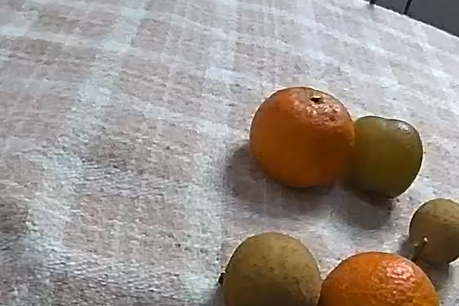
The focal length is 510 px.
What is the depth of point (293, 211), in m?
0.178
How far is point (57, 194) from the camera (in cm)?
15.5
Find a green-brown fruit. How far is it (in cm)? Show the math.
Location: (272, 274)
Opposite edges: (226, 266), (316, 301)
Size in pixels = √((316 - 226)² + (301 - 266)²) = 97 px
Actual size ≈ 2.5 cm
Depth = focal length × actual size / size in pixels = 510 × 2.5 / 97 = 13.1 cm
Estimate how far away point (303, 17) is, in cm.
27.7
